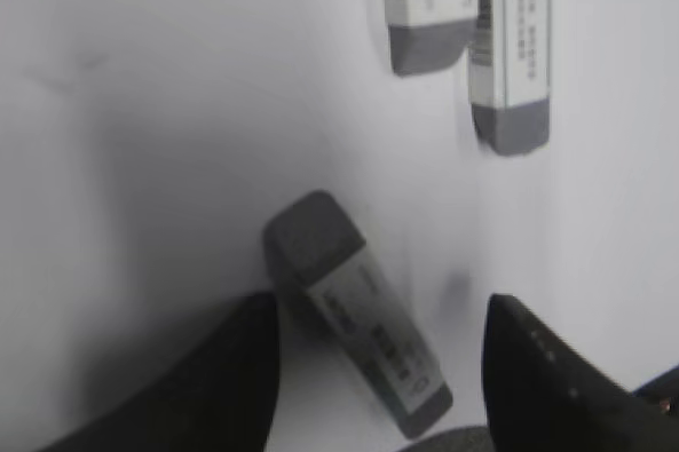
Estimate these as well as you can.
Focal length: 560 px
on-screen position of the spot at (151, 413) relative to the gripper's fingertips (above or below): below
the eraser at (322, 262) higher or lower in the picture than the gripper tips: higher
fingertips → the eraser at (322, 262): 0.023m
